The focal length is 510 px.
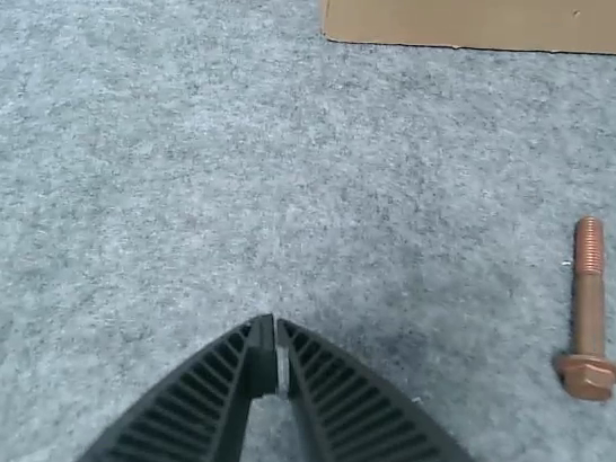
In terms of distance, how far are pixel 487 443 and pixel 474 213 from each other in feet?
0.294

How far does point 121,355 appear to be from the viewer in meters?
0.171

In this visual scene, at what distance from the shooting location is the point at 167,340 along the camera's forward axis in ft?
0.573

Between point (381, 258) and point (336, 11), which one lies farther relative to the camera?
point (336, 11)

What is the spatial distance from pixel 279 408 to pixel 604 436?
4.34 inches

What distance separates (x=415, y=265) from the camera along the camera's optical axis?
19.7 cm

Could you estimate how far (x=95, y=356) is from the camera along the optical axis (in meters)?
0.170

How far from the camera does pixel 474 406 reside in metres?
0.173

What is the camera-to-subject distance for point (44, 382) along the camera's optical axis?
16.5 cm

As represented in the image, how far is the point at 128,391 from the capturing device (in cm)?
16.5

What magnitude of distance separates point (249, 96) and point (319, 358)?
6.04 inches

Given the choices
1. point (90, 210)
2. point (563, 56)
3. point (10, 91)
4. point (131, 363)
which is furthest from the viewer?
point (563, 56)

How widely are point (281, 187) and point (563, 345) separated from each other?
0.402 ft

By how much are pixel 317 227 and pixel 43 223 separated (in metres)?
0.104

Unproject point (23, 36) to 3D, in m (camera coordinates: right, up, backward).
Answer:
(-0.133, 0.091, -0.239)

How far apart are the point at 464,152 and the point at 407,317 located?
0.277ft

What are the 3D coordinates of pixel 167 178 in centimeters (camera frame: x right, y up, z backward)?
(-5.7, 2.1, -20.7)

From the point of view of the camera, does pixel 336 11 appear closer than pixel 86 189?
No

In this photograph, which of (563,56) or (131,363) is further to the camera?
(563,56)

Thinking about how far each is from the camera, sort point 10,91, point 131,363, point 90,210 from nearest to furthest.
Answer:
point 131,363 < point 90,210 < point 10,91

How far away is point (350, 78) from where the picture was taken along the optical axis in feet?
0.801

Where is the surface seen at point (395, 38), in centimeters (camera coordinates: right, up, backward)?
(4.3, 9.4, -25.4)

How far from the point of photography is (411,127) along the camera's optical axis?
0.232 metres
